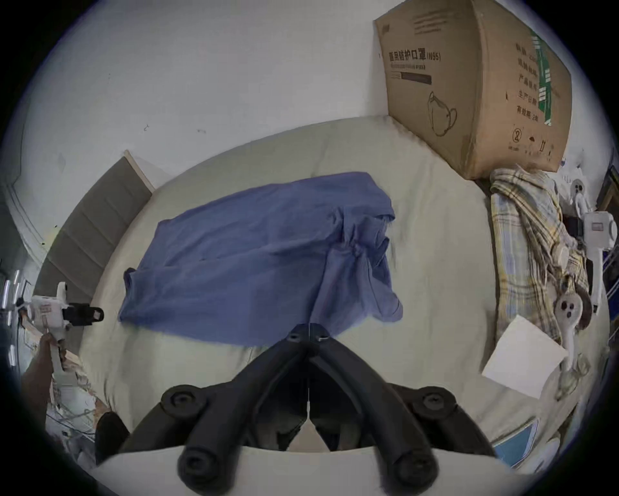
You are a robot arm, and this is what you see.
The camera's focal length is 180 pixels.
1. How far off is the point at (262, 319) from whoever took this picture?
Depth: 227 mm.
2. the point at (200, 236) or the point at (209, 354) nearer to camera
Going with the point at (209, 354).
3. what is distance of the point at (229, 275) to the camera
I'd say 283 mm.
